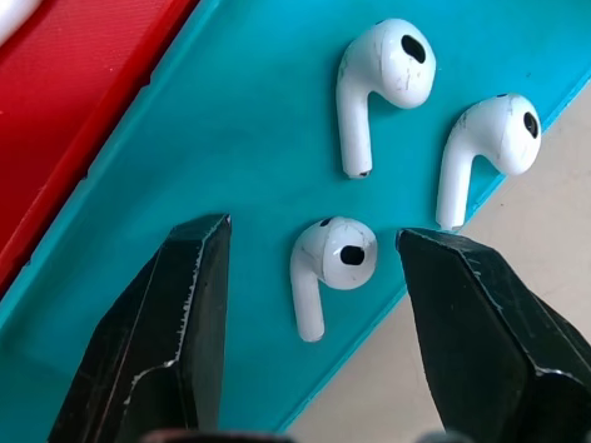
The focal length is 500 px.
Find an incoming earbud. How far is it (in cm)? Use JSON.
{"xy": [336, 250], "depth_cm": 10.7}
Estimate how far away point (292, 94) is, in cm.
10.8
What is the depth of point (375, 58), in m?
0.096
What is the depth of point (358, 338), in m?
0.127
